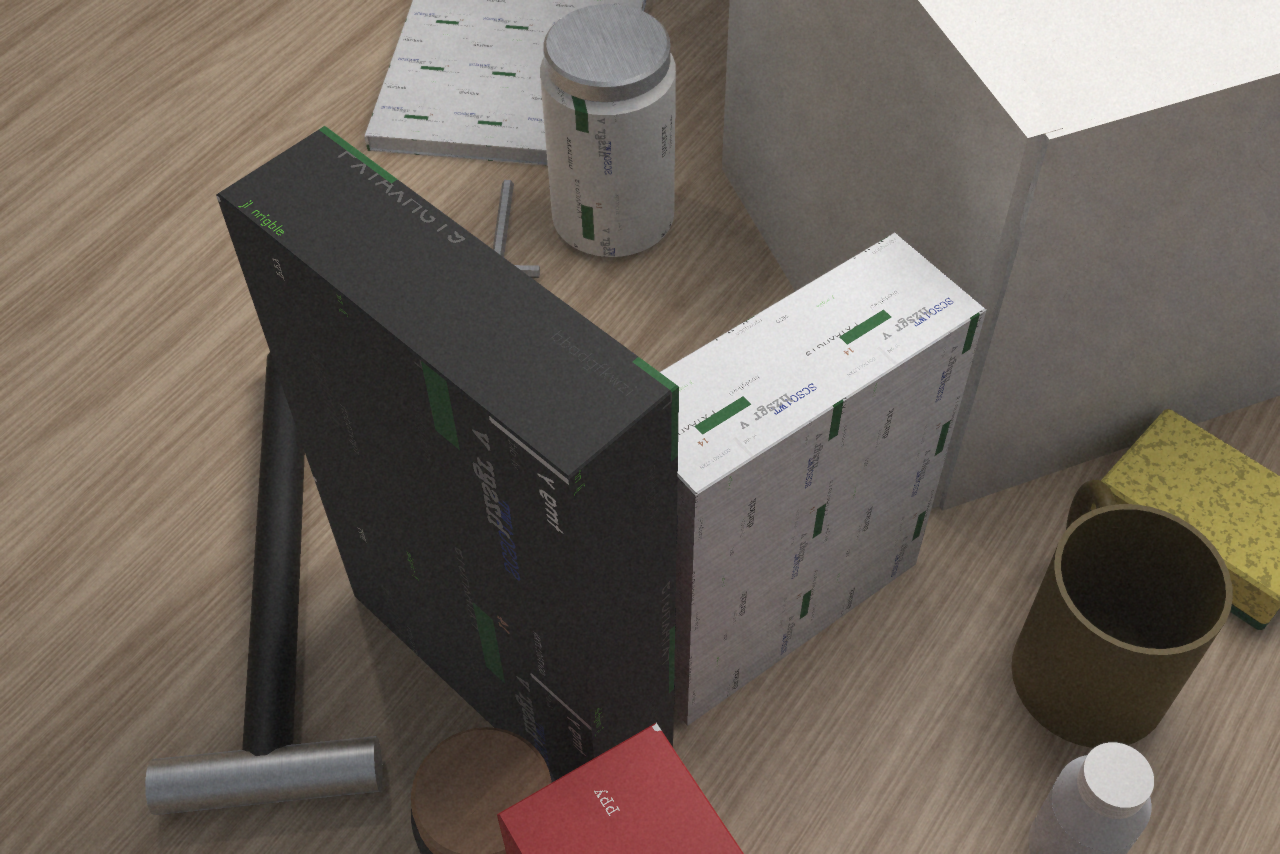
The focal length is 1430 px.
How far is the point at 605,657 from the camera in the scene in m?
0.574

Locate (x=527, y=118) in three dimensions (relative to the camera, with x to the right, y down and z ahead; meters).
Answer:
(-0.078, -0.213, 0.987)

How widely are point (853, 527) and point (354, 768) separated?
26.9 centimetres

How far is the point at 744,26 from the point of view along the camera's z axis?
2.804ft

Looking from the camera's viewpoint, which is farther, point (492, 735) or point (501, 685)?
point (501, 685)

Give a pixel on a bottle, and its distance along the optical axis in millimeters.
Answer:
(1096, 804), 623 millimeters

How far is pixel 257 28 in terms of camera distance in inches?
42.17

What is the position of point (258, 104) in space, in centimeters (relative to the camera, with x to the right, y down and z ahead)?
(-27.2, -23.0, 102.1)

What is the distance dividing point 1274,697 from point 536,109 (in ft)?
1.949

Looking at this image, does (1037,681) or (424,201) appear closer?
(424,201)

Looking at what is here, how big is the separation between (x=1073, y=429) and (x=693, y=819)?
15.07 inches

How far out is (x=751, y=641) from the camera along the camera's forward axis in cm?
70.9

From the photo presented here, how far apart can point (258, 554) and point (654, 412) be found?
369 millimetres

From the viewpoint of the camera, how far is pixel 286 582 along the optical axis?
76.1 centimetres

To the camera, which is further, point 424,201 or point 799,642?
point 799,642

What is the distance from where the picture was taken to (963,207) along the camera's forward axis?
658 mm

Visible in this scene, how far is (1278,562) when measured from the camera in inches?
29.45

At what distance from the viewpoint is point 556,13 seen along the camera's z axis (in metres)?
1.055
